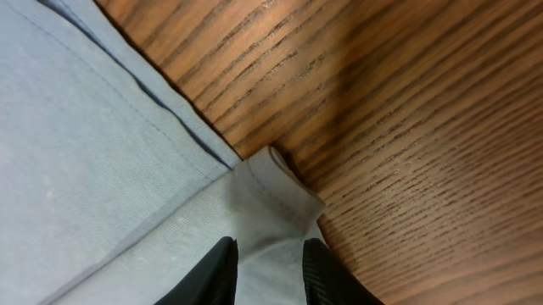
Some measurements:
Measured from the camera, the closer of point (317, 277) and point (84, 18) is point (317, 277).
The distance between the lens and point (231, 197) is 11.3 cm.
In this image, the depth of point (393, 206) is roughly 10.6 cm.
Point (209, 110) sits 10.3 cm from the camera.
